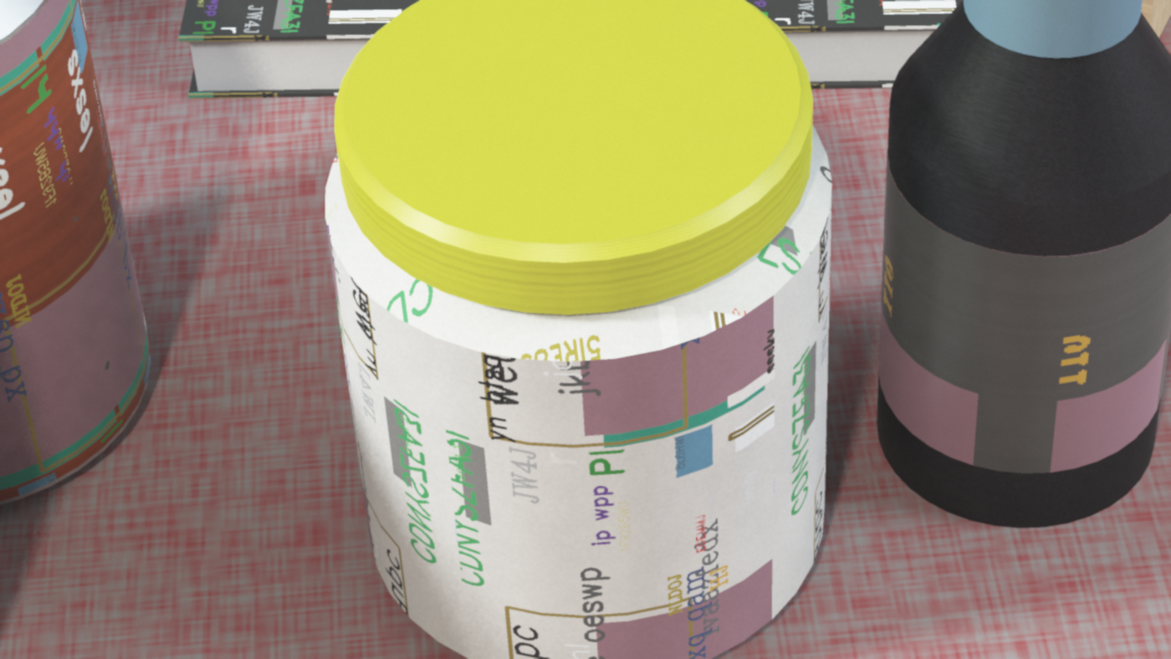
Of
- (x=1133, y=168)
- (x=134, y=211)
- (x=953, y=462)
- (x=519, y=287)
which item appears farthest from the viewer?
(x=134, y=211)

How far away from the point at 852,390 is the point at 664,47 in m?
0.114

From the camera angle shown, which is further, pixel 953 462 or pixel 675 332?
pixel 953 462

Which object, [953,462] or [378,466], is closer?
[378,466]

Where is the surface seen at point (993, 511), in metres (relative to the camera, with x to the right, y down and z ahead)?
(0.076, 0.034, 0.536)

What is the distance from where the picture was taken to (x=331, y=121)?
635 millimetres

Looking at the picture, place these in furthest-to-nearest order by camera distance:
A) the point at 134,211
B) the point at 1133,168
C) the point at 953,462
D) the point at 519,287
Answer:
the point at 134,211 → the point at 953,462 → the point at 1133,168 → the point at 519,287

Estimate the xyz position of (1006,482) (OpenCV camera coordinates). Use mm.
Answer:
(78, 28, 530)

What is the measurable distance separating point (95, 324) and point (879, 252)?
0.539 feet

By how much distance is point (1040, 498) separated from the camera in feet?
1.747

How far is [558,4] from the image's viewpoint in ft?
1.599

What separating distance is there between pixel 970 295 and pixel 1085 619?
0.066m

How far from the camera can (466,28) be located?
1.586 feet

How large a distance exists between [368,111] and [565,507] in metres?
0.073

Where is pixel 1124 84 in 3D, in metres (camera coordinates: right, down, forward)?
(0.091, -0.041, 0.482)

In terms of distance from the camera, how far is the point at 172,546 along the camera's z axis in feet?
1.783

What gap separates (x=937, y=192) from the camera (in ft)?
1.616

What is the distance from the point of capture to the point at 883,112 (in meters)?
0.629

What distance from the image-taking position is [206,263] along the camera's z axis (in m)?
0.602

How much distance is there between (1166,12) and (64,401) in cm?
26.4

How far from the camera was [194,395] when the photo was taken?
57.3 cm

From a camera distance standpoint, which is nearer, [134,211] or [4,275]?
[4,275]
